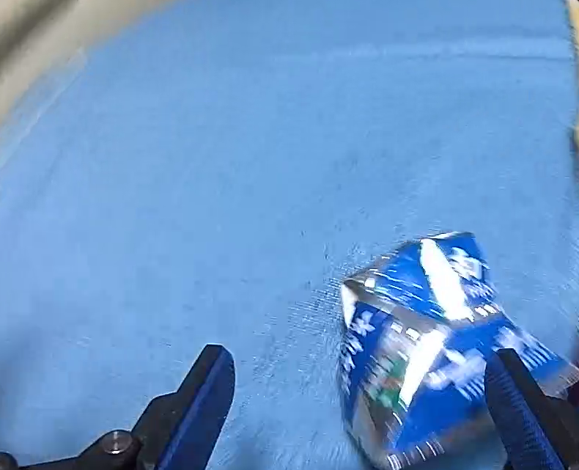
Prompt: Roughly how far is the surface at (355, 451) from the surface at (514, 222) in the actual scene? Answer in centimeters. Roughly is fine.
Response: ~14 centimeters.

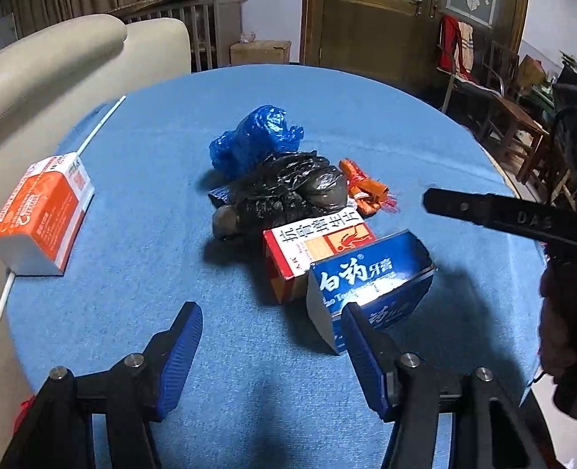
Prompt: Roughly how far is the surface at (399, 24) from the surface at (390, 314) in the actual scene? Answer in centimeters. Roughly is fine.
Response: ~277 centimeters.

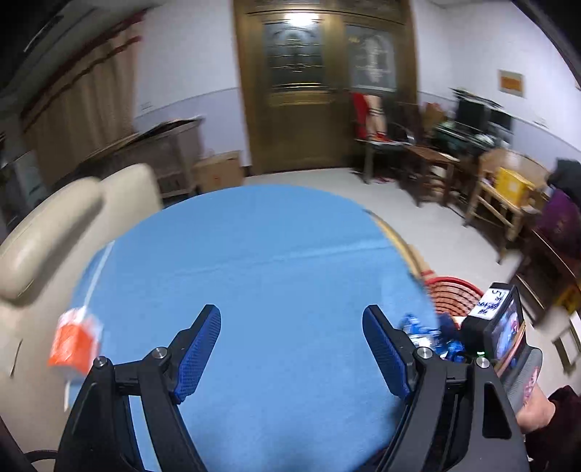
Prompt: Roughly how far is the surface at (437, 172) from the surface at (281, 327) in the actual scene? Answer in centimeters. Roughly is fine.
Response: ~238 centimeters.

